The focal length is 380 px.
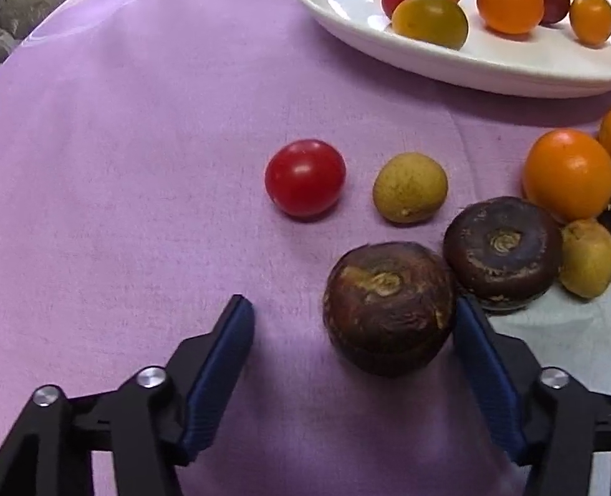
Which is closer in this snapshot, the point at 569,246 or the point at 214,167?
the point at 569,246

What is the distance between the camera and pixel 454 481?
0.093m

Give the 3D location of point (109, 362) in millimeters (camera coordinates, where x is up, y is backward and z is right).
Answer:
(-43, -125, -73)

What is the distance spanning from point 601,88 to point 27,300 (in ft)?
0.959

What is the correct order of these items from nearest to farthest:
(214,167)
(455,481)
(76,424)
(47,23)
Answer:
(76,424)
(455,481)
(214,167)
(47,23)

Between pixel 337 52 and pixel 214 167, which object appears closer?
pixel 214 167

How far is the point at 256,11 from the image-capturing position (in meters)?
0.247

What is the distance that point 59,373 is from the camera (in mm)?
123

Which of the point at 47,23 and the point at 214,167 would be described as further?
the point at 47,23

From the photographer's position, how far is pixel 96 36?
0.858ft

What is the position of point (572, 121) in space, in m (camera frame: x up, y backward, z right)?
(0.065, -0.159, 0.140)

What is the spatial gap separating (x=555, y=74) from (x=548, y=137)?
36 mm

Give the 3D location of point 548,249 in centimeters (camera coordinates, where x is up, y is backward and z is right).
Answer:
(-0.2, -10.7, 7.8)

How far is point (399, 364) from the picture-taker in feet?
0.332

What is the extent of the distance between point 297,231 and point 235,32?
17.1 centimetres

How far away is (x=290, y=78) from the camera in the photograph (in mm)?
196

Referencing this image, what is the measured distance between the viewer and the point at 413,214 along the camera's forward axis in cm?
13.2

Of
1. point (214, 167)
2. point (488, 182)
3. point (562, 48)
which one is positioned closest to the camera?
point (488, 182)

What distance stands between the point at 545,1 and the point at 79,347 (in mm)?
334

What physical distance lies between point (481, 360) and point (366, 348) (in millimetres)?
31

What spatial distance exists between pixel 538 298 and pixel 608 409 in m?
0.052

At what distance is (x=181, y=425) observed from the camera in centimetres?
7.0

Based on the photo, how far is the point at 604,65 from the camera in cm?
17.3
